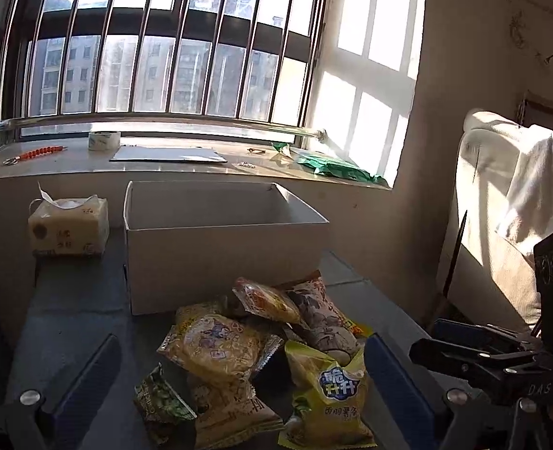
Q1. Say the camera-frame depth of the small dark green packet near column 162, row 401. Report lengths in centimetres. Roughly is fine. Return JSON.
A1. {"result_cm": 19}

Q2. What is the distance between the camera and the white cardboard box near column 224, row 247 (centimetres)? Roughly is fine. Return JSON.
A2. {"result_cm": 36}

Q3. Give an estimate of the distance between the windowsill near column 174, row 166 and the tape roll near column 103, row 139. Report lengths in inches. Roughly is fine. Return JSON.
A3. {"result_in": 11}

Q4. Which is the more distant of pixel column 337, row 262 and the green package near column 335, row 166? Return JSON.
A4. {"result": "green package near column 335, row 166"}

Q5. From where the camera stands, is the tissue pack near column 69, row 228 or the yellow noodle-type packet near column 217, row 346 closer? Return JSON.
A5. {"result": "yellow noodle-type packet"}

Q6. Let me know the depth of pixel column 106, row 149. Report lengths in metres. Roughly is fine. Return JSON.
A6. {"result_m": 0.68}

